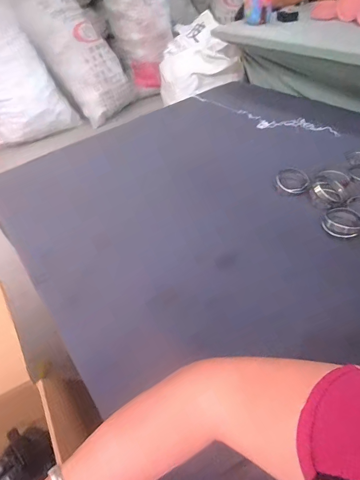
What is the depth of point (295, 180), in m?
0.69
